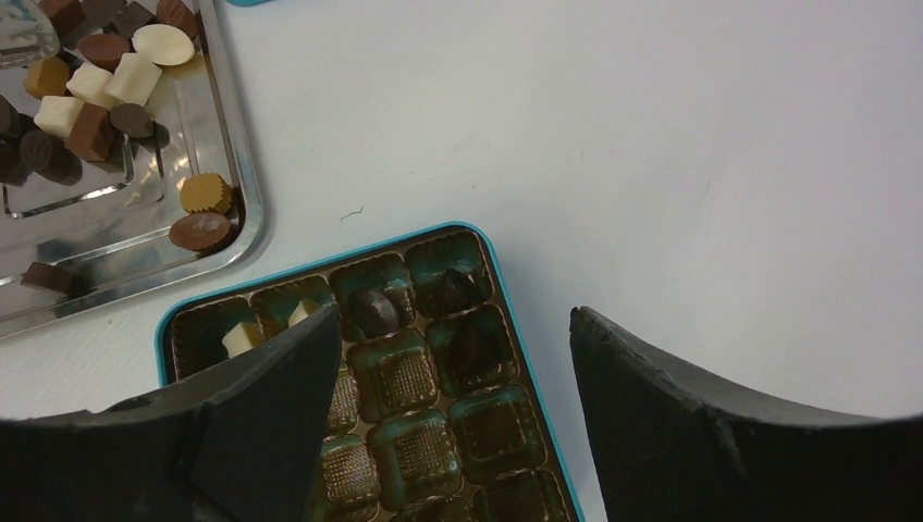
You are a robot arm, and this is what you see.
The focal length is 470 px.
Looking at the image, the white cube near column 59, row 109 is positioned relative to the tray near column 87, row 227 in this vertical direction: up.
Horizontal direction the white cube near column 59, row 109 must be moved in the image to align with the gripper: right.
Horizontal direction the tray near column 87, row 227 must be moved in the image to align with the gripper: right.
